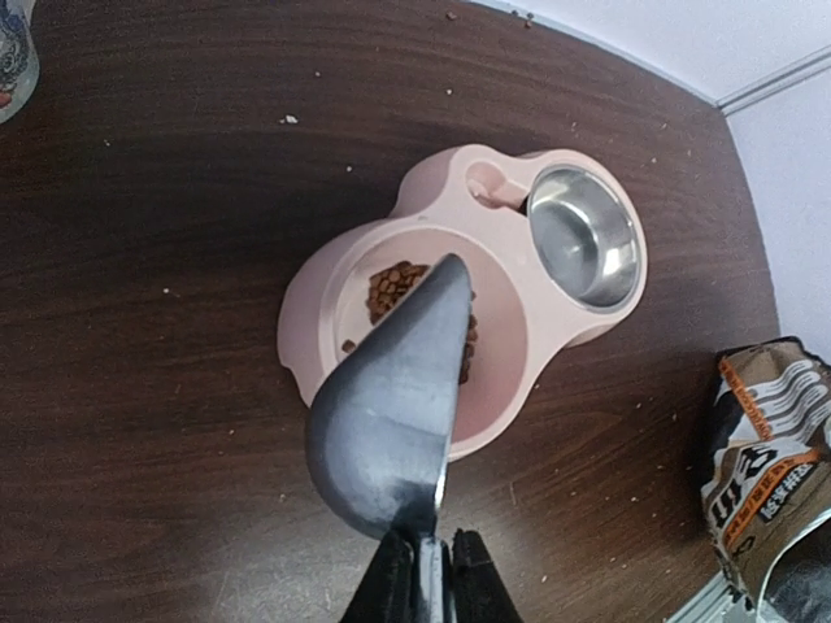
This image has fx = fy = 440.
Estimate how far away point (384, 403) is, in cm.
9.5
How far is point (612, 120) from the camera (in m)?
0.430
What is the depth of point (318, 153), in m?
0.277
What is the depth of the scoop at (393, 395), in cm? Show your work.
Real span ≈ 3.1 cm
Opposite edges: (323, 384), (455, 405)
Apparent span = √((455 − 323)² + (405 − 384)²) = 134 px
Depth = focal length × real span ÷ apparent span = 440 × 3.1 ÷ 134 = 10.2 cm
